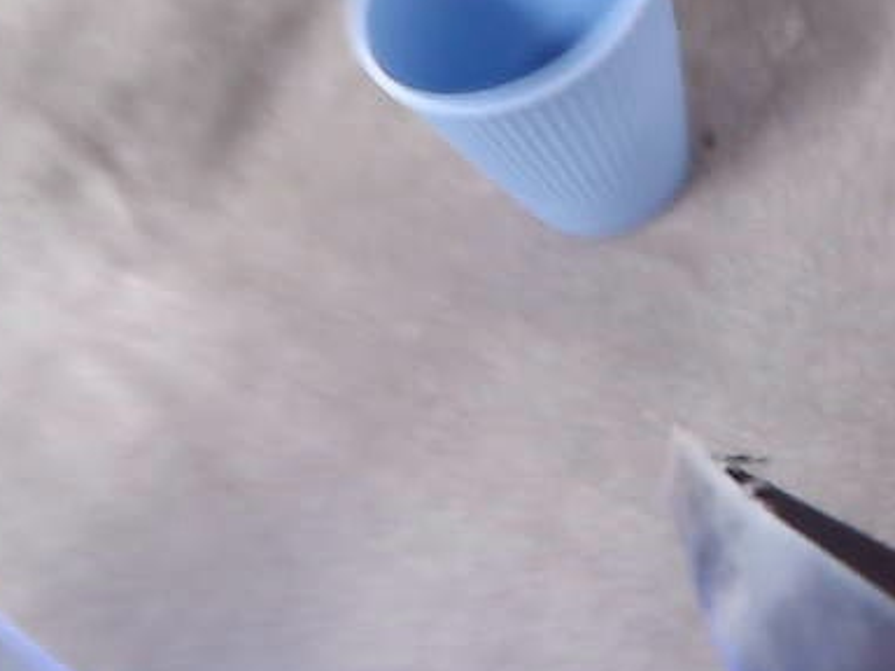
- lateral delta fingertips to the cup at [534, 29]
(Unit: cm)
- Right: 7.0 cm.
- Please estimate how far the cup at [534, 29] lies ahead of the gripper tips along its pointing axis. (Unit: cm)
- 23.0 cm.
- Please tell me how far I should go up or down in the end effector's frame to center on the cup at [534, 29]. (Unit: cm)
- Up: 2.2 cm.
